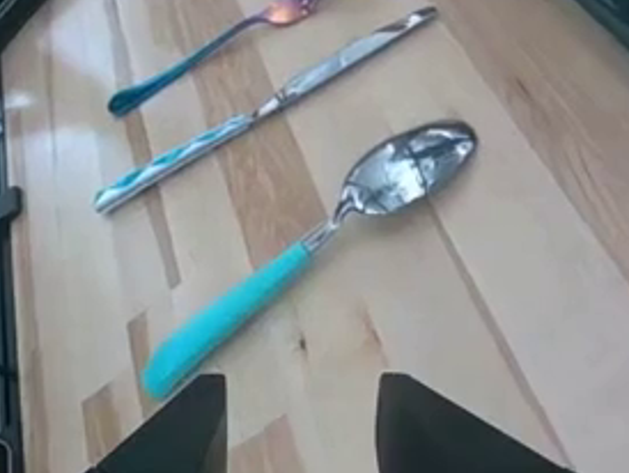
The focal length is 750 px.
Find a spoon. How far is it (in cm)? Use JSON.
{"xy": [407, 166], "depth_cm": 30.6}
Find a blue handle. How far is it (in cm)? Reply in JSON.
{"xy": [177, 357], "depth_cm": 35.1}
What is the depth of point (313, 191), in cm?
34.7
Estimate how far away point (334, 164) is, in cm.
34.6
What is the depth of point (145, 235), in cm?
42.2
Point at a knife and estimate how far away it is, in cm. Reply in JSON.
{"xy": [368, 47], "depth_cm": 35.3}
